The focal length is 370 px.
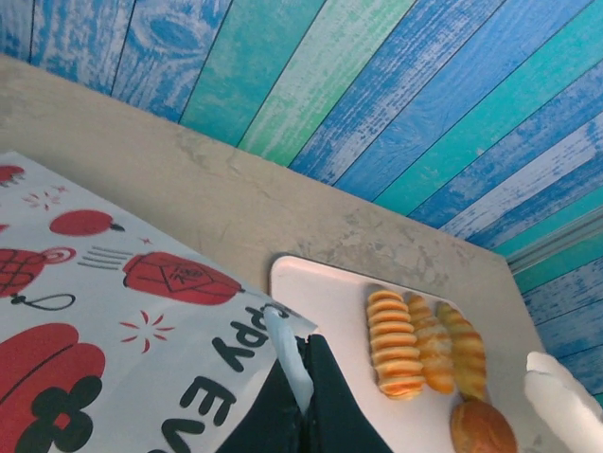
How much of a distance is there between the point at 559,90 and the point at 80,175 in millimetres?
668

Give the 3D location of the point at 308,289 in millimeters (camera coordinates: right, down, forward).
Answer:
(9, 84, 492)

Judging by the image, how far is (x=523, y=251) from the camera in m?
0.89

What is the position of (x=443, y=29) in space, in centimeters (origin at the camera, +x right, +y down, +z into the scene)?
(18.3, -25.3, 47.2)

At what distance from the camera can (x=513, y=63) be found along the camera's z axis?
0.51 metres

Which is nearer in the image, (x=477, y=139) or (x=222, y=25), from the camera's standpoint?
(x=222, y=25)

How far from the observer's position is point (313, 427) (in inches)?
2.25

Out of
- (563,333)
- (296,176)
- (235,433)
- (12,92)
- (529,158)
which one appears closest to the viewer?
(235,433)

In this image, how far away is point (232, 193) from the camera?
0.52 meters

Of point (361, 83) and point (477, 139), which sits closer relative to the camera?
point (361, 83)

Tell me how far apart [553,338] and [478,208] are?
1.132ft

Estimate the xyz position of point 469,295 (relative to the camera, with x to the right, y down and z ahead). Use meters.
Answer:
(0.323, 0.132, 0.707)

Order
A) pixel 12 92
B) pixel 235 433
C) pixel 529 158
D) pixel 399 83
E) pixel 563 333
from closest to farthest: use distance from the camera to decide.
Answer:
pixel 235 433 → pixel 12 92 → pixel 399 83 → pixel 529 158 → pixel 563 333

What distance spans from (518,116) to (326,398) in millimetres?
658

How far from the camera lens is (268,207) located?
0.54m

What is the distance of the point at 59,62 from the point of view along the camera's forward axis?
46.7 centimetres

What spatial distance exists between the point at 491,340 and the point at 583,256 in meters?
0.34

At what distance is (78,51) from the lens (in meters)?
0.46

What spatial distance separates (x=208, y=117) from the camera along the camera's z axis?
54.8cm

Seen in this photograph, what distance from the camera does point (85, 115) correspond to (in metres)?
0.45

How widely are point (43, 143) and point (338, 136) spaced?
397mm

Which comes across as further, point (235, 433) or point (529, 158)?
point (529, 158)

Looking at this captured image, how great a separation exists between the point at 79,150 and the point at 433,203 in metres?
0.61
